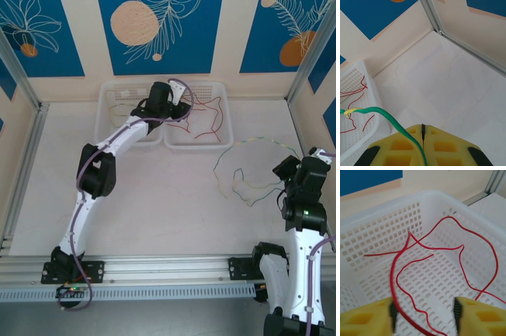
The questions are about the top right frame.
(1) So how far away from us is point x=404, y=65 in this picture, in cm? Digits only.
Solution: 55.6
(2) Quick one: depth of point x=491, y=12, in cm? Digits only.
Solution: 30.8
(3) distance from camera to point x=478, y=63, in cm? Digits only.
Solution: 40.5
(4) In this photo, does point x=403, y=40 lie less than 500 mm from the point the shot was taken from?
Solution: no
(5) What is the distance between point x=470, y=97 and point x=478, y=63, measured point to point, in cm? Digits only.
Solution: 11.3
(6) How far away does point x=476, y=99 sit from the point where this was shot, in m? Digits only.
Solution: 0.350
